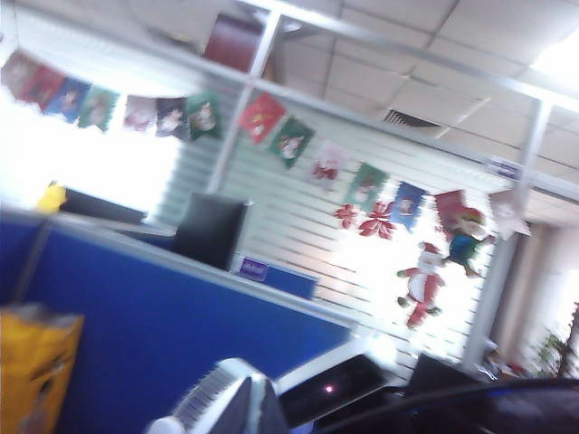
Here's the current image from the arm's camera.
- Which is farther out, the spot at pixel 375,70 or the spot at pixel 162,275?
- The spot at pixel 375,70.
- Can you measure the spot at pixel 225,106 to the spot at pixel 162,275?
- Approx. 1.34 m.
- what depth is the spot at pixel 159,325 at
- Approx. 0.69 m.
- From the camera, how far is the spot at pixel 424,184?
- Approx. 1.87 m.
- I need the actual distance from the spot at pixel 484,240 to the spot at pixel 424,184, not the on-screen one.
- Approx. 0.36 m.
- Estimate the true distance between the spot at pixel 45,139 and the spot at pixel 375,70.
- Approx. 1.89 m.
